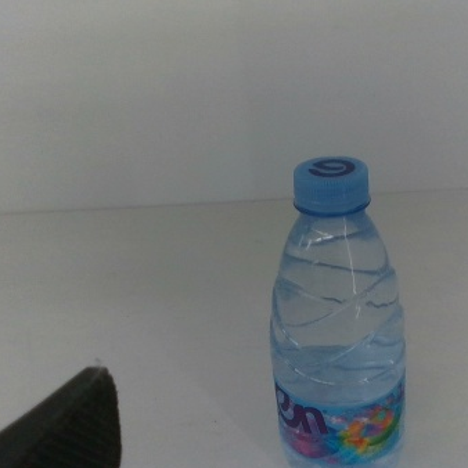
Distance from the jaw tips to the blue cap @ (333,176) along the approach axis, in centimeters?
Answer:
14.2 cm.
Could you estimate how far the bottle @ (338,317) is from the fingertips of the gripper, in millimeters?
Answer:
150 mm.
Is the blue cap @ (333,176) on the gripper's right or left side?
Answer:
Right.
